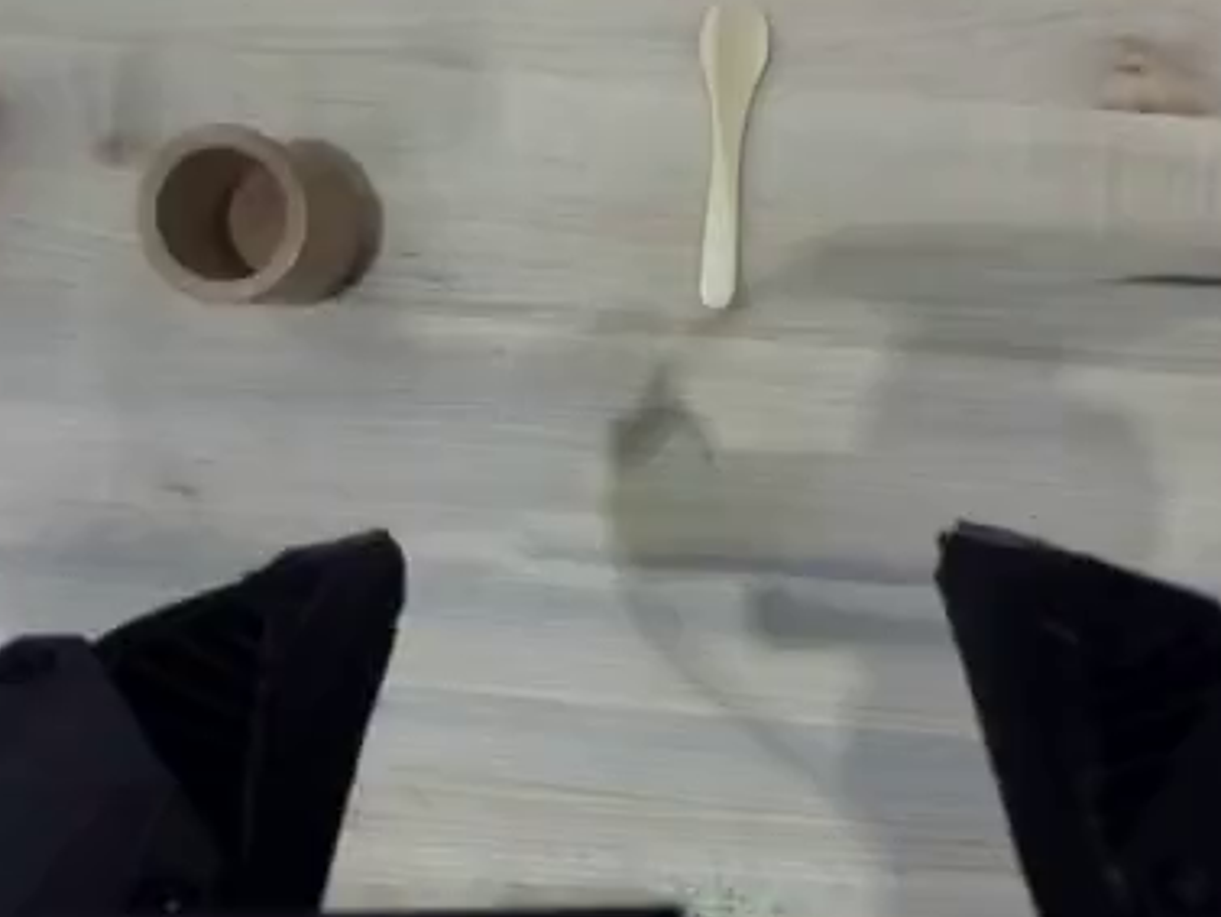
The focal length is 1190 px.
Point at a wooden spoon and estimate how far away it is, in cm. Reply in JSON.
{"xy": [736, 30], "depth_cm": 42.6}
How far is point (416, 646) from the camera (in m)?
0.462
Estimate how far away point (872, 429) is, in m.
0.443
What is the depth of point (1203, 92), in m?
0.423
